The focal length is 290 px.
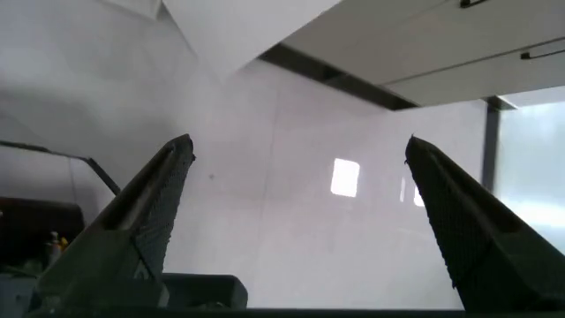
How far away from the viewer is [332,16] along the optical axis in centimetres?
66.7

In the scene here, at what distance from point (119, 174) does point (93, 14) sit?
0.465m

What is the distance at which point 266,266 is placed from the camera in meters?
1.111

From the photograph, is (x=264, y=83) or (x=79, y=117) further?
(x=264, y=83)

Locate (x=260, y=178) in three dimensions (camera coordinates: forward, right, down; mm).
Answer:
(1070, -75, 80)

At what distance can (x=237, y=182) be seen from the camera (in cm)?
102.4

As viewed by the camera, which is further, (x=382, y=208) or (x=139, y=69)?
(x=382, y=208)

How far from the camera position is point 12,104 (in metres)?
0.719

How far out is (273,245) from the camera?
3.668 ft

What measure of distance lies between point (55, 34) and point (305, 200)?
97.7 centimetres

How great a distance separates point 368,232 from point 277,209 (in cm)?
52.3

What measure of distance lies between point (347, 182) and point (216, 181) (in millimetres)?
601

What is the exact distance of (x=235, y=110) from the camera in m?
1.035

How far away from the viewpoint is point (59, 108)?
767mm

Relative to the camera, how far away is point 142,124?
2.854ft

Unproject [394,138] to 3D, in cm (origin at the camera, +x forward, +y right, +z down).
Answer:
(142.2, 57.0, -9.7)

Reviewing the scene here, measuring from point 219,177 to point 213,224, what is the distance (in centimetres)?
16.9

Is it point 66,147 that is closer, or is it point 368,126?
point 66,147

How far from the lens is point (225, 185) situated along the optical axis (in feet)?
3.285

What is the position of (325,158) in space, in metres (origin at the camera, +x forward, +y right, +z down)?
(1.226, 0.192, 0.004)

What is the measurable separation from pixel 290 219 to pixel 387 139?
646 millimetres
